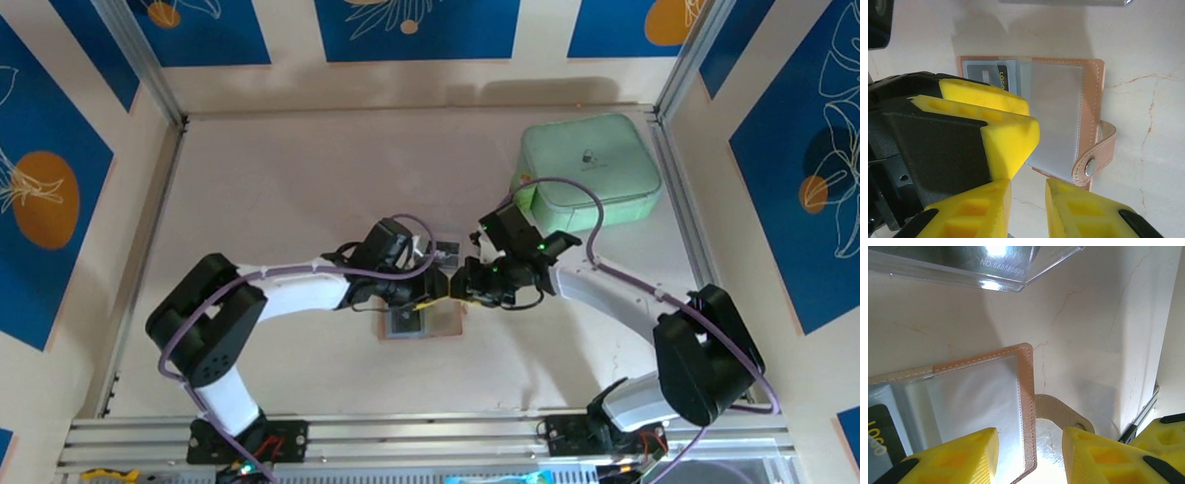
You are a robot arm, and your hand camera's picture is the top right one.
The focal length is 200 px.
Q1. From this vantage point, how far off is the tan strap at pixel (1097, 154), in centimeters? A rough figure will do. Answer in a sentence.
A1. From the viewpoint of this photo, the tan strap at pixel (1097, 154) is 13 centimeters away.

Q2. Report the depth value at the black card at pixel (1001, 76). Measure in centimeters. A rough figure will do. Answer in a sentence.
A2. Relative to the camera, the black card at pixel (1001, 76) sits at a depth of 17 centimeters.

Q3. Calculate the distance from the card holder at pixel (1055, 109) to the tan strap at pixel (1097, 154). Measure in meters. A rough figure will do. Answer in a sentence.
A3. Taking depth into account, the card holder at pixel (1055, 109) and the tan strap at pixel (1097, 154) are 0.05 meters apart.

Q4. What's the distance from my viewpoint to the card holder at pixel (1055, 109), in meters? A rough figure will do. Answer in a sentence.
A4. The depth of the card holder at pixel (1055, 109) is 0.16 meters.

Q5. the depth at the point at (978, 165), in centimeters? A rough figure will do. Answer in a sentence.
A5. The distance from the camera to the point at (978, 165) is 8 centimeters.

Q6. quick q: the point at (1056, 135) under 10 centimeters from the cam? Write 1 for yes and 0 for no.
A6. 0

